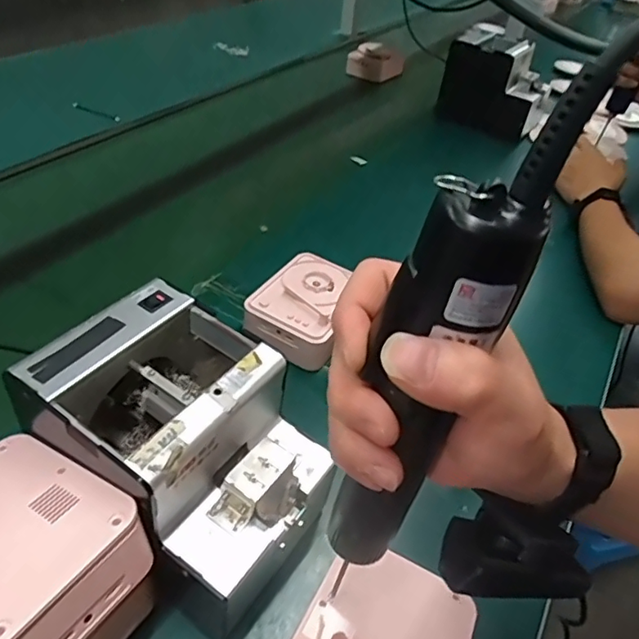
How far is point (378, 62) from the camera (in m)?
1.271
